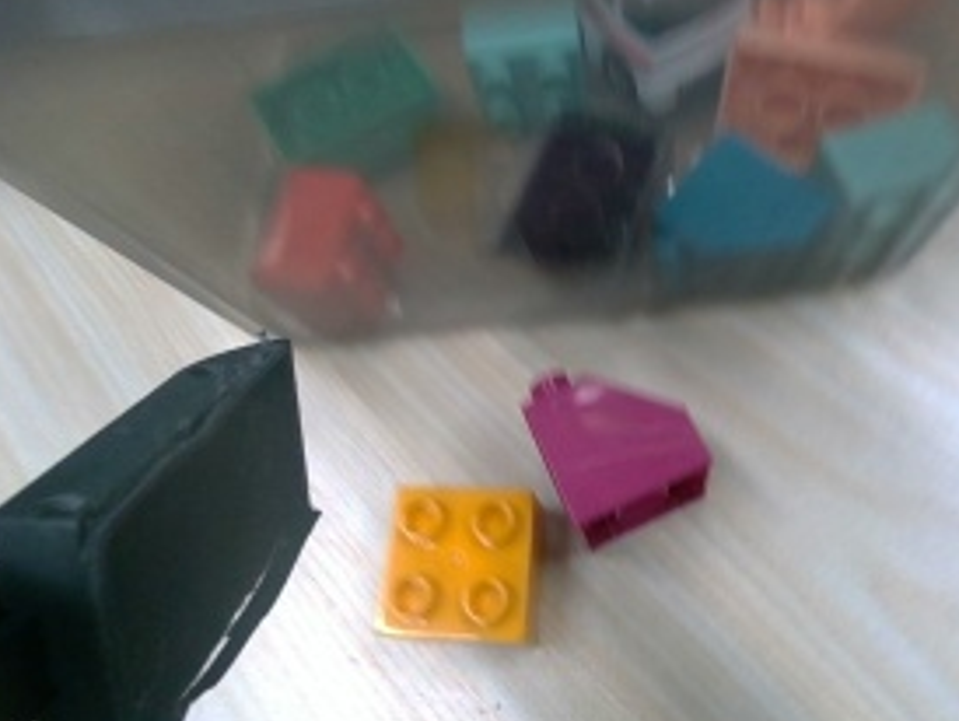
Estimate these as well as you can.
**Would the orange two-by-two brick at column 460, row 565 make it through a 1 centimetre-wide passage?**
No

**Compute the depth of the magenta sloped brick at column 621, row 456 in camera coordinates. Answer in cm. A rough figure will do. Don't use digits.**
Sixteen centimetres

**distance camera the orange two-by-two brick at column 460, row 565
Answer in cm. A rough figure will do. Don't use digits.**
Sixteen centimetres

